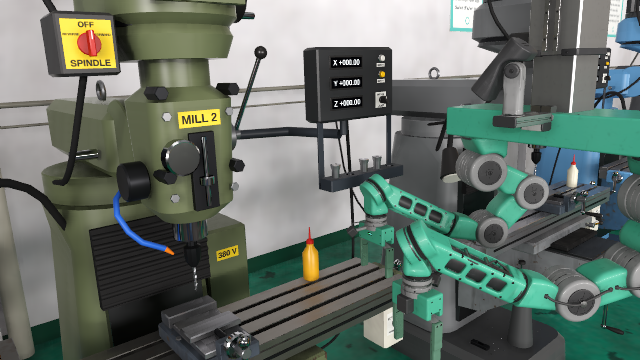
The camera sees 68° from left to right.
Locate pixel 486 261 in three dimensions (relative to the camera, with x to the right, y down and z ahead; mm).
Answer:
(364, 178, 1048)

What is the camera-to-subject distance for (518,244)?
81.94 inches

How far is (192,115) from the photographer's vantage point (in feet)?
3.460

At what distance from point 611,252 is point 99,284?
1.334 m

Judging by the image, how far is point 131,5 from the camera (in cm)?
95.3

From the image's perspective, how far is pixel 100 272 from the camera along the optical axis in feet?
4.472

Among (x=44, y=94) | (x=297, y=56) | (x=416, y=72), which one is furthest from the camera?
(x=416, y=72)

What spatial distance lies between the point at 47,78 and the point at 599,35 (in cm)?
289.9

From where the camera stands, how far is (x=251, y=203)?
3.945 meters

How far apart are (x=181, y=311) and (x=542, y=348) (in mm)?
2042

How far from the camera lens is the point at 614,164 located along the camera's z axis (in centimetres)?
325.0

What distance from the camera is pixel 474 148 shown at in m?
1.392

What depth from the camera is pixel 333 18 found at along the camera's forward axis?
4.193 m

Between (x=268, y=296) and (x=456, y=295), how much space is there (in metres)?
1.497

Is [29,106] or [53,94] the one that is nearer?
[29,106]

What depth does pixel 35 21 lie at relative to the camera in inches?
110.00

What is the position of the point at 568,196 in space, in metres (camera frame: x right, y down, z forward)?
(1.150, 0.076, 2.217)

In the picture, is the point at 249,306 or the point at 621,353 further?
the point at 621,353

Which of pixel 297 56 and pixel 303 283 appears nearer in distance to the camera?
pixel 303 283

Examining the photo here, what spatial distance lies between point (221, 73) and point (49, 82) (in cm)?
115.8

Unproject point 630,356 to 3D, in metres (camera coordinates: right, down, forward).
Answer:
(1.774, 1.008, 2.735)

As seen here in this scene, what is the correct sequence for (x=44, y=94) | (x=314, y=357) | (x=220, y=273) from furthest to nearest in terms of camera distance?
(x=44, y=94)
(x=220, y=273)
(x=314, y=357)

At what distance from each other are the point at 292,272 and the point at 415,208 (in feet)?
9.023
